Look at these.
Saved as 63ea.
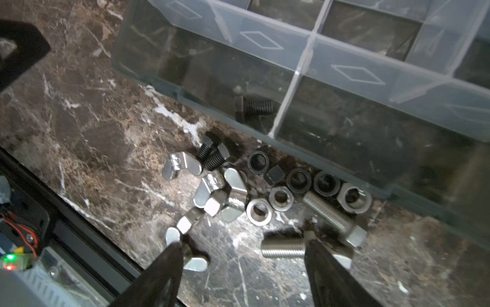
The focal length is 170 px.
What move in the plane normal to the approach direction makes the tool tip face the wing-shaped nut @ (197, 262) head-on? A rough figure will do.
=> Shift it 2 inches left and 3 inches down.
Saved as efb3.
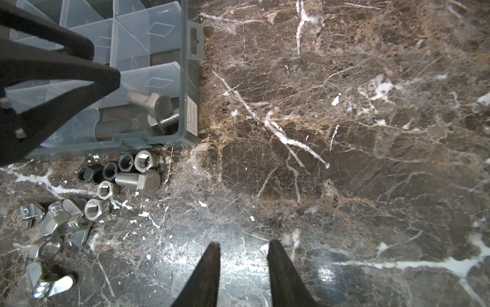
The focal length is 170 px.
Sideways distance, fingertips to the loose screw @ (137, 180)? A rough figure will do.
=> Estimate: 5 inches left.
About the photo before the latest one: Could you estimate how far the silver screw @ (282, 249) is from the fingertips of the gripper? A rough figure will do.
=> I estimate 3 inches.
